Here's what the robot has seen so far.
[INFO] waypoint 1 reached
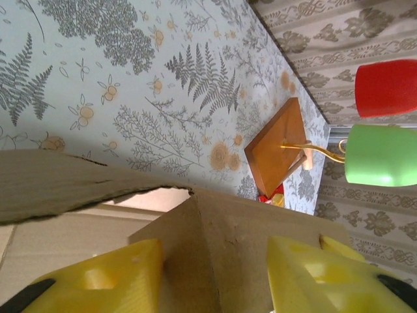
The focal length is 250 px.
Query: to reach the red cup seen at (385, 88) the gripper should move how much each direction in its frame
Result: right: 9.4 in, then up: 0.2 in, then forward: 11.2 in
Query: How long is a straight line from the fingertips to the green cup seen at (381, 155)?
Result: 12.0 in
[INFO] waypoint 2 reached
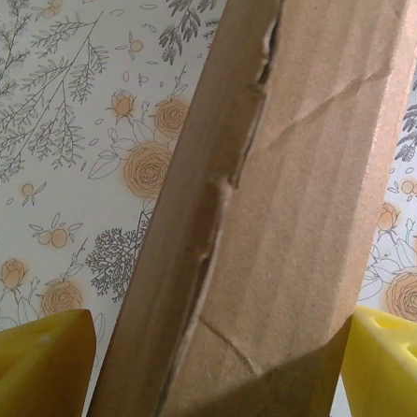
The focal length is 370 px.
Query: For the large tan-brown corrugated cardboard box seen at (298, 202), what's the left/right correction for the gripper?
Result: right: 0.7 in
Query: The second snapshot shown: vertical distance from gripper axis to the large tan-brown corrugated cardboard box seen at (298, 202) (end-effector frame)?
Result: up: 1.4 in
